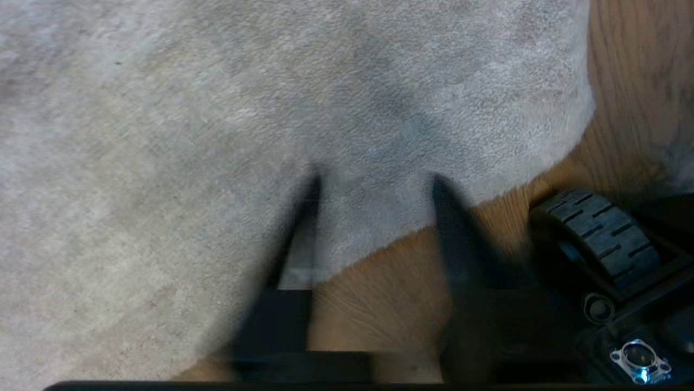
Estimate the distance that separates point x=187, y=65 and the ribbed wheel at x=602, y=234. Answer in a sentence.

The vector from point x=187, y=65 to the ribbed wheel at x=602, y=234 has a length of 41.9 cm.

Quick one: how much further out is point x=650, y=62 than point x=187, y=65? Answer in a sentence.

The depth gap between point x=187, y=65 and the farther point x=650, y=62 is 13.1 cm.

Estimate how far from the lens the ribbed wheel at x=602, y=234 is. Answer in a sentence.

The z-distance from the camera to the ribbed wheel at x=602, y=234 is 35.9 cm.

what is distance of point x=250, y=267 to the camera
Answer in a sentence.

Judging by eye, point x=250, y=267 is 38.5 cm from the camera.

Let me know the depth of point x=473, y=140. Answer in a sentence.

Point x=473, y=140 has a depth from the camera of 36.4 cm.

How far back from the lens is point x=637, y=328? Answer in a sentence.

Point x=637, y=328 is at a depth of 31.9 cm.

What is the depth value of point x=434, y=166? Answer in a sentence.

The camera sees point x=434, y=166 at a depth of 37.4 cm.

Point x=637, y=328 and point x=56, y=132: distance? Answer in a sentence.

Between point x=637, y=328 and point x=56, y=132, the distance is 52.0 cm.

